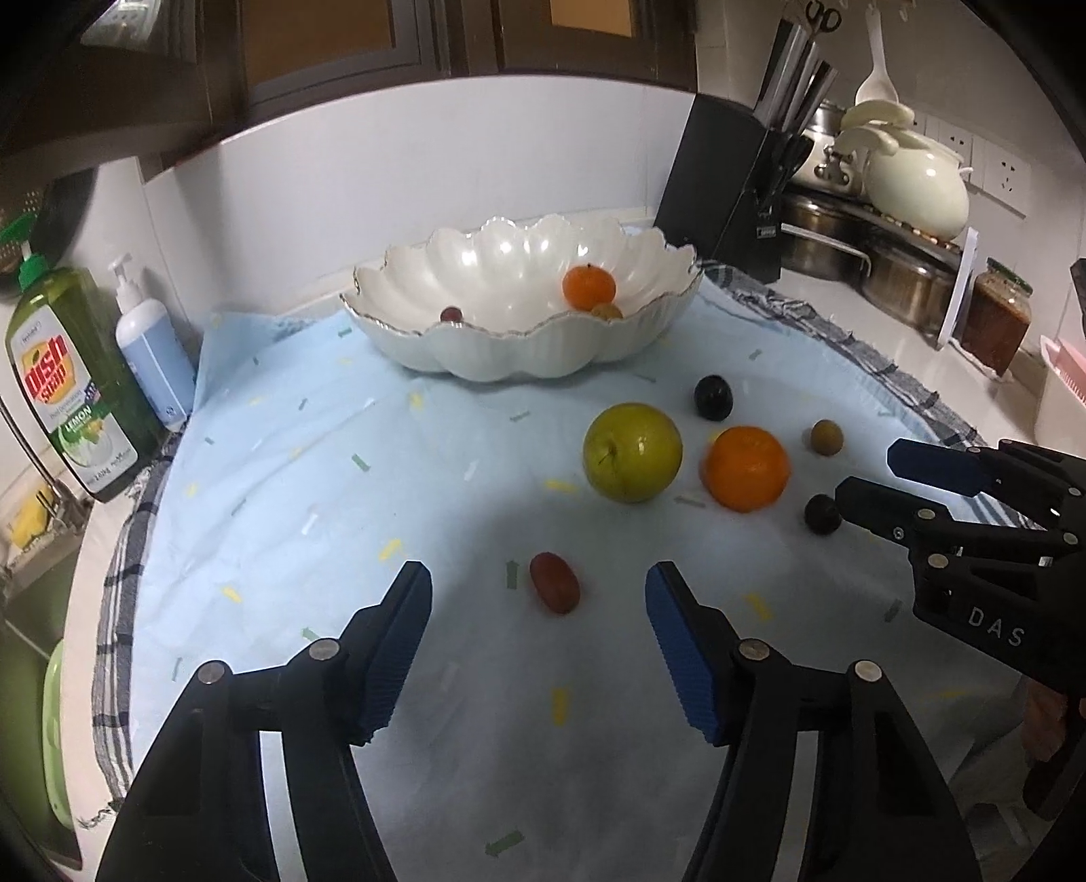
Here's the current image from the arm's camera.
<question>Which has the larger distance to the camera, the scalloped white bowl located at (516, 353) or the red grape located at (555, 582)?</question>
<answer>The scalloped white bowl.</answer>
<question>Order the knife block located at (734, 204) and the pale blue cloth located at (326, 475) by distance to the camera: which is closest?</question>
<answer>The pale blue cloth.</answer>
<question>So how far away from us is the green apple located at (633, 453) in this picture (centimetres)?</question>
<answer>18.5 cm.</answer>
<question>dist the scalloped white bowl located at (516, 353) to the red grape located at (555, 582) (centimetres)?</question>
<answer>12.9 cm.</answer>
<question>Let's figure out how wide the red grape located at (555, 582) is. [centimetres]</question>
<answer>1.9 cm.</answer>
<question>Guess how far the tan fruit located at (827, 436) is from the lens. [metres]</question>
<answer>0.212 m.</answer>
